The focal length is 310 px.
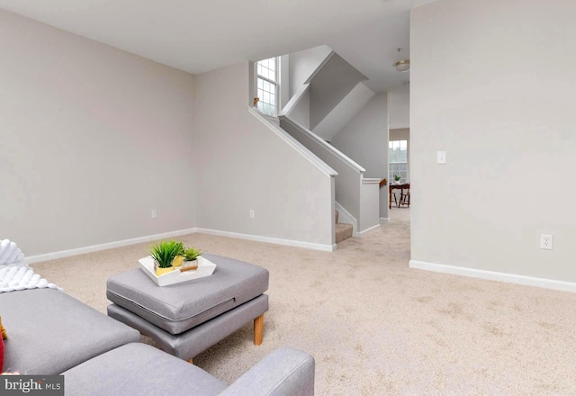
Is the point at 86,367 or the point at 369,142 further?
the point at 369,142

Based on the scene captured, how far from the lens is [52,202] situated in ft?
10.9

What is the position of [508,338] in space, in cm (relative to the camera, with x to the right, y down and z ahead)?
(119, 76, 168)

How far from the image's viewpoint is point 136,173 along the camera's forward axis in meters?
4.10

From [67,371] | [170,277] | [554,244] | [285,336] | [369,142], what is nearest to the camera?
[67,371]

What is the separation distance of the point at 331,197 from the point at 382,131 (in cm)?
310

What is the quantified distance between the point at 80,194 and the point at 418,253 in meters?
3.70

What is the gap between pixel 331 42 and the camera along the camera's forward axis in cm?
378

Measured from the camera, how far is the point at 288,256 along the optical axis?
3430 mm

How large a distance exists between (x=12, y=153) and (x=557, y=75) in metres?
4.80

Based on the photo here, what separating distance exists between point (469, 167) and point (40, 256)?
4.26 meters

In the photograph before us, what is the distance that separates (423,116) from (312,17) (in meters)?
1.47

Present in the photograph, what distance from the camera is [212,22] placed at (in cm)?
320

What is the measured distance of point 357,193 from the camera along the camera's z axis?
4680mm

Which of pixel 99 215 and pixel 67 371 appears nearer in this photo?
pixel 67 371

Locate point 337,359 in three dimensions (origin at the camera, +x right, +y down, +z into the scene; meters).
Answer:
(0.24, 0.77, 1.49)

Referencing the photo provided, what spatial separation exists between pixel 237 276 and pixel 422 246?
2.12 metres

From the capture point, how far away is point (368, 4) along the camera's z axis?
289 cm

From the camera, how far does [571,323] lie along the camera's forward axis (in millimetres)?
1853

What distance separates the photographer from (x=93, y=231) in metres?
3.65

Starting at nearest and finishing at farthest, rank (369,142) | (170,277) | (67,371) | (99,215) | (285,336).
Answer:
(67,371) < (170,277) < (285,336) < (99,215) < (369,142)

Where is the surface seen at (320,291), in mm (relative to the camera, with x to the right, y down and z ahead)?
(252, 716, 2391)

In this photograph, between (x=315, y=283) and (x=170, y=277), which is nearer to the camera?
(x=170, y=277)
